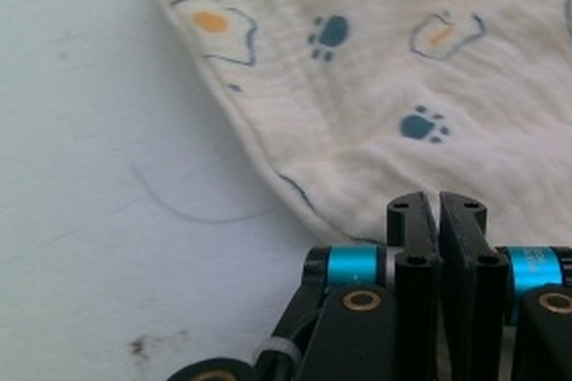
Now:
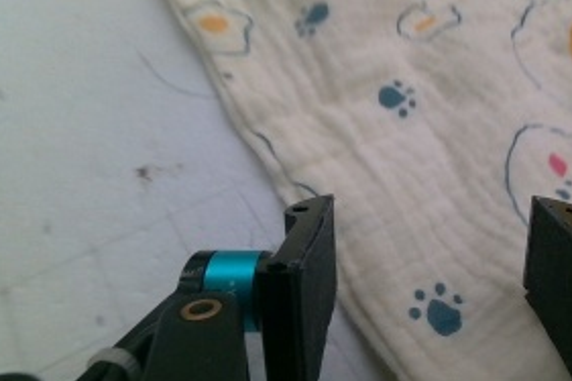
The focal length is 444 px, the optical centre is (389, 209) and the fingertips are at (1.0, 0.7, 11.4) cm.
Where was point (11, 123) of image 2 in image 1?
out of view
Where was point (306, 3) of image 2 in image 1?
[321, 12]
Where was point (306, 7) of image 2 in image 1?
[321, 18]
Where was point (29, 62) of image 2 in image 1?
[3, 190]
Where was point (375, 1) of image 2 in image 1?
[398, 13]
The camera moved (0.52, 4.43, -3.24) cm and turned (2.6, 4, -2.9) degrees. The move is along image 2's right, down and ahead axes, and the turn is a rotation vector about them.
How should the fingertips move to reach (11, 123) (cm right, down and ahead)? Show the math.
In image 1: out of view, so can't triangulate
Depth ~ 13.3 cm
Right of the camera ~ -11.5 cm
Down from the camera ~ -2.6 cm
From the fingertips = (right, down, depth) - fingertips = (-11.5, -2.6, 13.3) - (1.0, 0.7, 11.4) = (-12.5, -3.3, 1.9) cm
Between the fingers? no
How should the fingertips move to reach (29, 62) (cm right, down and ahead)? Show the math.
In image 1: (3, 190)
Lens distortion: small
Without the rotation = (3, 190) rotated by (-2.6, -4, 2.9) degrees = (-53, 188)
Shift in y = 188 - 62 = 126 px
Pixels from centre = 188 - 209 = -21 px
Depth = (focal length * move down - pixels from centre * move ahead) / shift = (444 * 4.43 - (-21) * (-3.24)) / 126 = (1966.92 - 68.04) / 126 = 1898.88 / 126 = 15.1 cm
Right of the camera ~ -12.4 cm
Down from the camera ~ -5.1 cm
From the fingertips = (right, down, depth) - fingertips = (-12.4, -5.1, 15.1) - (1.0, 0.7, 11.4) = (-13.4, -5.8, 3.7) cm
Between the fingers? no
